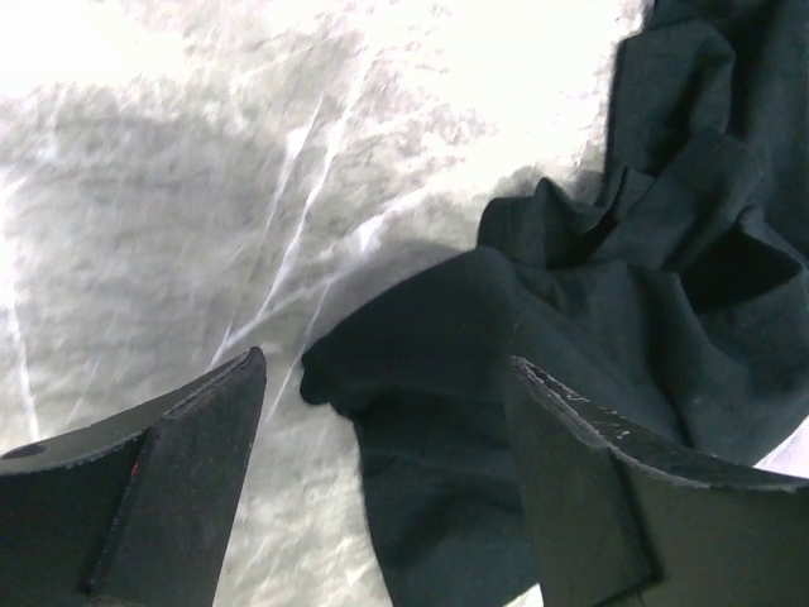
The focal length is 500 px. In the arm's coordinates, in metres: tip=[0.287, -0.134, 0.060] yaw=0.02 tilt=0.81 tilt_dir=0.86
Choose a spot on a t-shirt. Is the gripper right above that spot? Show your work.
T-shirt: pixel (443, 417)
Spot straight below the gripper: (312, 319)
Gap right in the picture ≈ 0.027 m
Gap up in the picture ≈ -0.029 m
Picture right, in the arm's axes = (cos(yaw), sin(yaw)) = (cos(0.02), sin(0.02)) = (1.000, 0.020)
Picture up, in the arm's axes = (-sin(yaw), cos(yaw)) = (-0.020, 1.000)
Move = gap right · picture right + gap up · picture up = 0.027 · (1.000, 0.020) + (-0.029) · (-0.020, 1.000) = (0.028, -0.028) m
New position = tip + move = (0.287, -0.134) + (0.028, -0.028) = (0.315, -0.162) m
Distance to move = √(0.028² + (-0.028)²) = 0.040 m
Lined up (within 0.02 m)? 0.040 ≥ 0.02, so no
